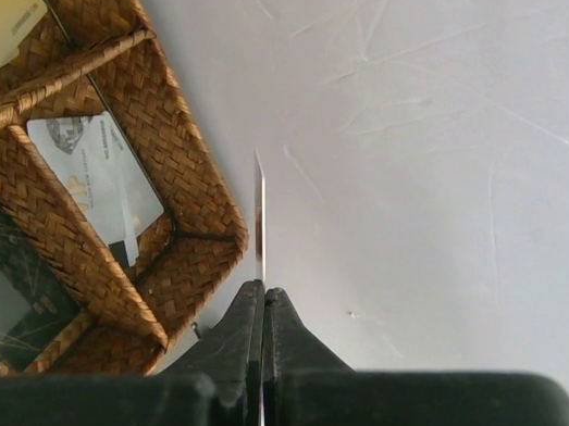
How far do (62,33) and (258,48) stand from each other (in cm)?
13.3

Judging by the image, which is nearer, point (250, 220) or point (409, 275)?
point (409, 275)

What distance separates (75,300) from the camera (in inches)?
11.70

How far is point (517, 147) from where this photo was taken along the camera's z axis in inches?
8.13

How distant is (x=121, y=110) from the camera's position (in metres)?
0.312

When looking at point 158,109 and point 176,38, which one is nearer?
point 176,38

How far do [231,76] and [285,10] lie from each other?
0.179 feet

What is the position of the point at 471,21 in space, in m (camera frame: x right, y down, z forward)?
(0.072, -0.074, 0.186)

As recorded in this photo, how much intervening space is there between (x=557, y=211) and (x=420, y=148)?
67 mm

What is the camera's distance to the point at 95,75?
0.304 metres

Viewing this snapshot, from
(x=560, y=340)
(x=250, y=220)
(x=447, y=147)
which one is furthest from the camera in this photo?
(x=250, y=220)

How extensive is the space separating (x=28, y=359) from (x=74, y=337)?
3.2cm

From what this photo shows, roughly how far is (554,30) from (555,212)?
0.266 ft

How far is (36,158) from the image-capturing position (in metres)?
0.205

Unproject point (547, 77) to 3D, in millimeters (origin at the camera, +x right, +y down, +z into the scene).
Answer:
(101, -52, 184)

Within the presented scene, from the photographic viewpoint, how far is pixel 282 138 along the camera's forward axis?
10.83 inches

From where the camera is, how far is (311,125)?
10.14 inches

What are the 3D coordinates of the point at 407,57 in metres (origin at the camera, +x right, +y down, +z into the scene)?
(0.053, -0.067, 0.208)

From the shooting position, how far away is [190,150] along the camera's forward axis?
0.972ft

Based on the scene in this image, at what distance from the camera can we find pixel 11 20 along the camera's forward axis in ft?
0.859

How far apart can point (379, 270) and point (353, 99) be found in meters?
0.116

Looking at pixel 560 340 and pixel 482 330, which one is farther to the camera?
pixel 482 330

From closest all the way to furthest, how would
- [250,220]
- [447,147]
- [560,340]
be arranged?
[447,147], [560,340], [250,220]
